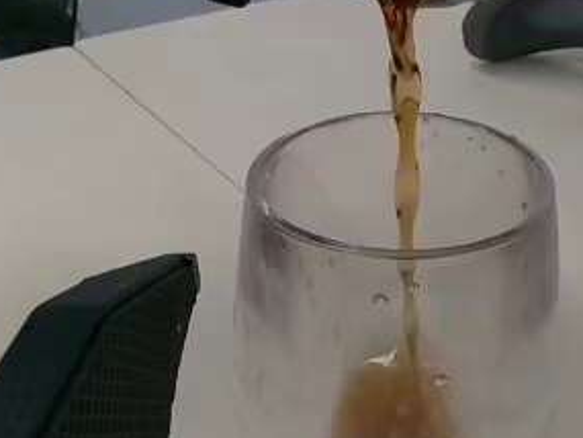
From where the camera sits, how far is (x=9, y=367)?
7.1 centimetres

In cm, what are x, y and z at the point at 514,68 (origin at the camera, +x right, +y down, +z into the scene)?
(16.8, -11.4, 59.3)

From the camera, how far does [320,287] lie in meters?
0.14

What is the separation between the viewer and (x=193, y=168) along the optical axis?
1.643ft

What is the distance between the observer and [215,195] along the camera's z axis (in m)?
0.47

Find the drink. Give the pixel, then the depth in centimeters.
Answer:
(401, 99), 16.3 centimeters

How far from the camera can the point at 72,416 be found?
0.07 m

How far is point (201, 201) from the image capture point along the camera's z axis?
0.47 m

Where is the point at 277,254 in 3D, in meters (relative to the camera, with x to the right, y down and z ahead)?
(-0.002, 0.006, 0.144)

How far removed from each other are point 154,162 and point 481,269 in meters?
0.40

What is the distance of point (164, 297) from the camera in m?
0.09

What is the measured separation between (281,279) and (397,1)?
5.5 centimetres

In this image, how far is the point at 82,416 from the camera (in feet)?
0.23
